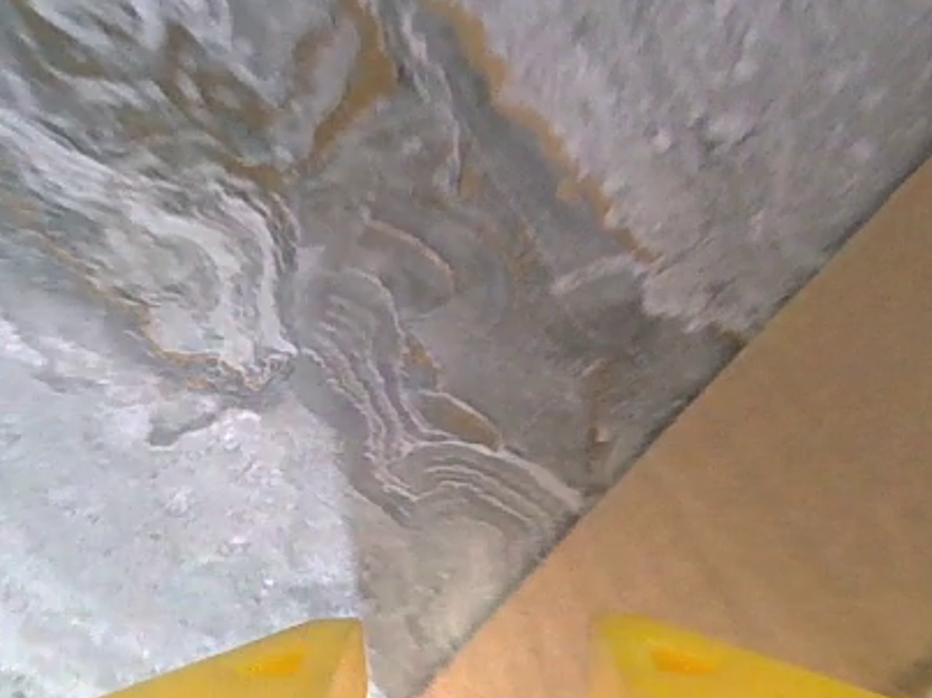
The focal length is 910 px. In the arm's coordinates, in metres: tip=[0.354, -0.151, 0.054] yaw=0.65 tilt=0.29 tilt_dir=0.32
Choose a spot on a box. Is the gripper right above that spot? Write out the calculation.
Box: at (863, 461)
Spot straight below the gripper: (384, 412)
Error right in the image ≈ 0.057 m
Error up in the image ≈ 0.002 m
Image right, in the arm's axes = (cos(yaw), sin(yaw)) = (cos(0.65), sin(0.65)) = (0.796, 0.605)
Image up, in the arm's axes = (-sin(yaw), cos(yaw)) = (-0.605, 0.796)
Move = error right · image right + error up · image up = 0.057 · (0.796, 0.605) + 0.002 · (-0.605, 0.796) = (0.044, 0.036) m
Goal = tip + move = (0.354, -0.151) + (0.044, 0.036) = (0.398, -0.115) m
Length of the move = √(0.044² + 0.036²) = 0.057 m
Lined up (within 0.02 m)? 0.057 ≥ 0.02, so no
